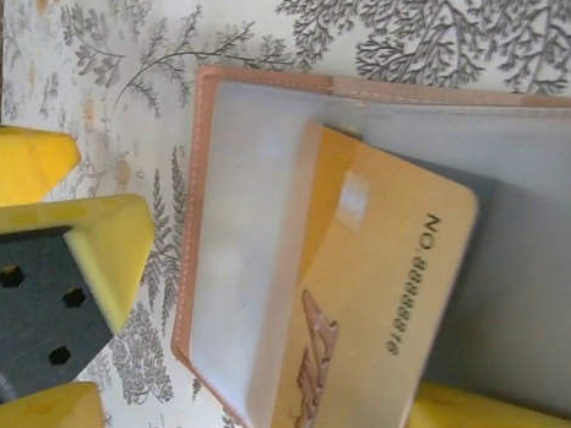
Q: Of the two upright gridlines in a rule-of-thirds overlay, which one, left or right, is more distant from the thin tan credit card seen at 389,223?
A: left
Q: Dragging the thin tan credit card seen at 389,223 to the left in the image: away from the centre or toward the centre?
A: toward the centre
